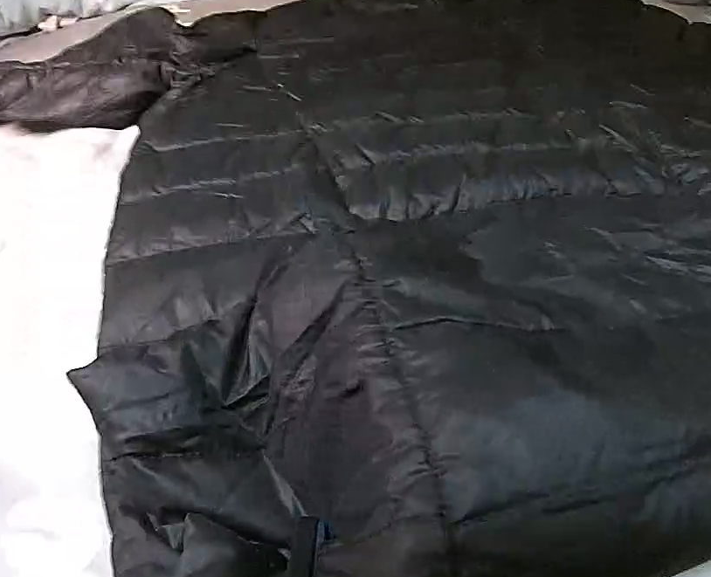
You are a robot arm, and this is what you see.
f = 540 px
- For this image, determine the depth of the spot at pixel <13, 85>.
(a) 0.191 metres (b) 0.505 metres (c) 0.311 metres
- c
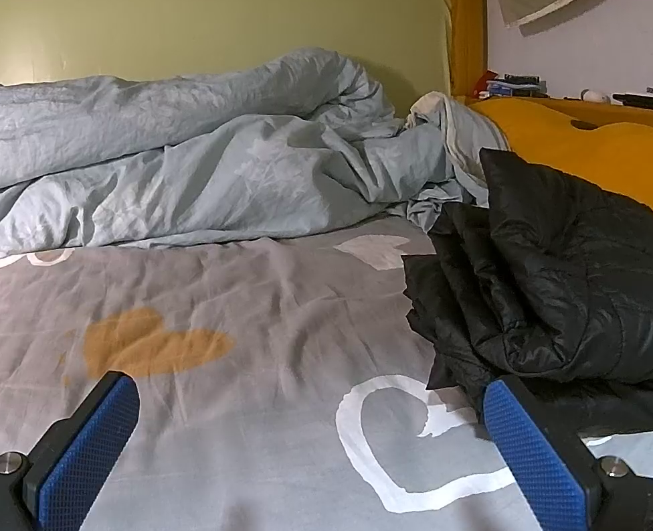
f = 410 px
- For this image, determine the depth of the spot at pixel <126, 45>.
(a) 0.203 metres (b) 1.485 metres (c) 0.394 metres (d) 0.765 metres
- d
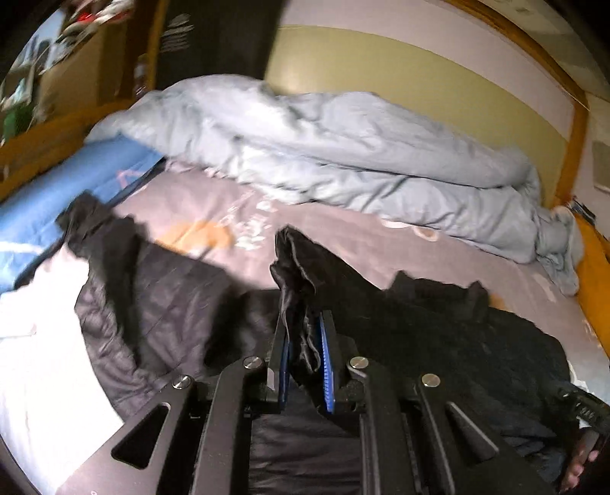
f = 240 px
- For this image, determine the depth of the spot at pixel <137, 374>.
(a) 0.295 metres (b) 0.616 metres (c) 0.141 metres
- c
